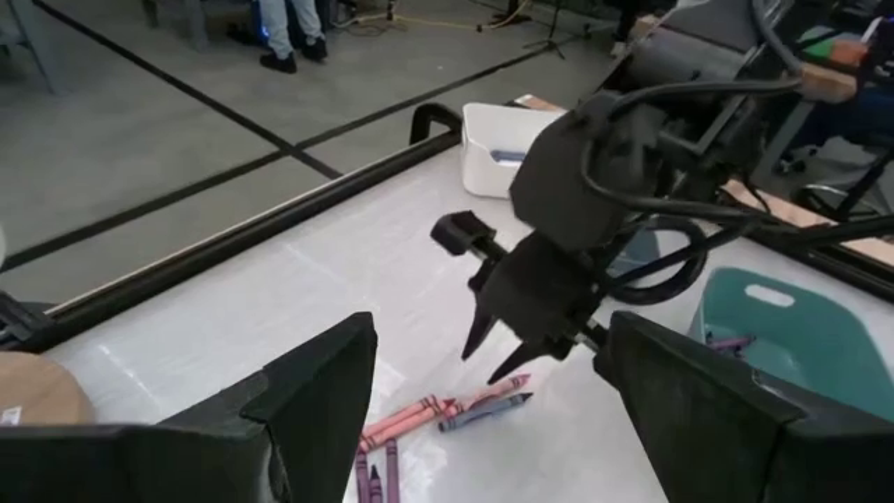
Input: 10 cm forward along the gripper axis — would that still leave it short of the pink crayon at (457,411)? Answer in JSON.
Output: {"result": true}
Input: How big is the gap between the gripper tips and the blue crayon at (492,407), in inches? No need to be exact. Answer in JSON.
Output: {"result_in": 12}
